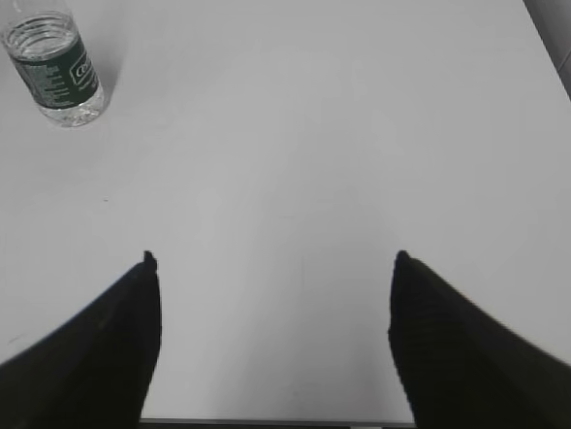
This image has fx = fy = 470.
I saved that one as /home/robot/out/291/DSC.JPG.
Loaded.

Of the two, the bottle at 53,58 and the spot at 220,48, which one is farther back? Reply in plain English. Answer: The spot at 220,48.
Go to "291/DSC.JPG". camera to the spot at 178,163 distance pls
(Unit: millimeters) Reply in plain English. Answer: 421 millimeters.
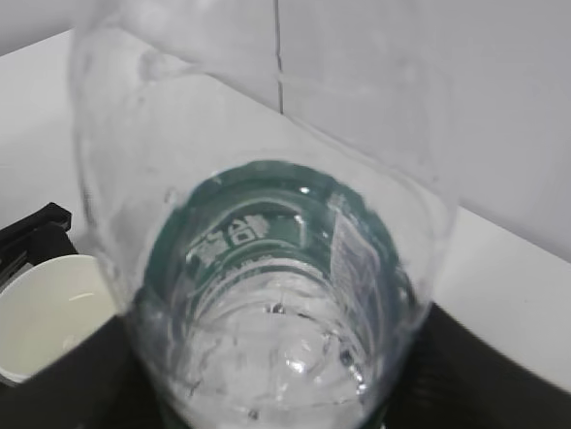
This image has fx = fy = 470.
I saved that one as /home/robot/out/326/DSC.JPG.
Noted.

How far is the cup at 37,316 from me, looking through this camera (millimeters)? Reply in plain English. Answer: Around 281 millimeters.
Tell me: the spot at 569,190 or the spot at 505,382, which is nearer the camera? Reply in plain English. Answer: The spot at 505,382, I think.
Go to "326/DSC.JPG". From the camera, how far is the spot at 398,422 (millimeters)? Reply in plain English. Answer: Depth: 97 millimeters.
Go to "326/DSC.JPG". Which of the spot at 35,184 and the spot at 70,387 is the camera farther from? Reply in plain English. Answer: The spot at 35,184 is the farther one.
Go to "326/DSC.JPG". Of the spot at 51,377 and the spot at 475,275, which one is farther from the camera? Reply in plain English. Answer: Looks like the spot at 475,275.
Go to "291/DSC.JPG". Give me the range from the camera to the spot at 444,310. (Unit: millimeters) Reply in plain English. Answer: The camera is 94 millimeters from the spot at 444,310.
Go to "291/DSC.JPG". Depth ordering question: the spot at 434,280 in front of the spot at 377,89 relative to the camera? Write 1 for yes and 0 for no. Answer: 1
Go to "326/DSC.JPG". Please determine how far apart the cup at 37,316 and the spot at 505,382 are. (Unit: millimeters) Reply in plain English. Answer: That's roughly 276 millimeters.
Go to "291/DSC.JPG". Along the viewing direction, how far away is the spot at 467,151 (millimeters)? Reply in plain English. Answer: The spot at 467,151 sits about 436 millimeters away.
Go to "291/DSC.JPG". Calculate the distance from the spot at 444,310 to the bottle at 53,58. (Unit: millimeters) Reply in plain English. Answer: Around 384 millimeters.
